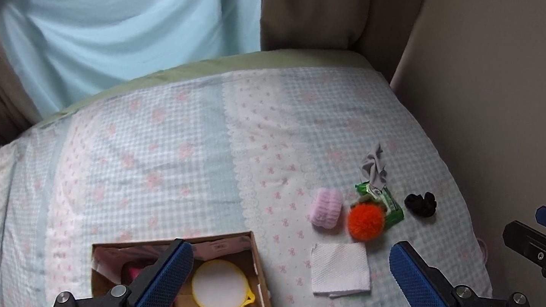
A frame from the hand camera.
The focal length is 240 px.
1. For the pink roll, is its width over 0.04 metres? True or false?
true
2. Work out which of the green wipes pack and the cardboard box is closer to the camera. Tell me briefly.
The cardboard box is the nearer one.
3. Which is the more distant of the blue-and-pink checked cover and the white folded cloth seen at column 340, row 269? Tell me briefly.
The blue-and-pink checked cover is further.
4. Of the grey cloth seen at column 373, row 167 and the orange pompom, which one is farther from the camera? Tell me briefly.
The grey cloth is more distant.
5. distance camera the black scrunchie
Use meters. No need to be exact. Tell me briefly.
Roughly 0.47 metres.
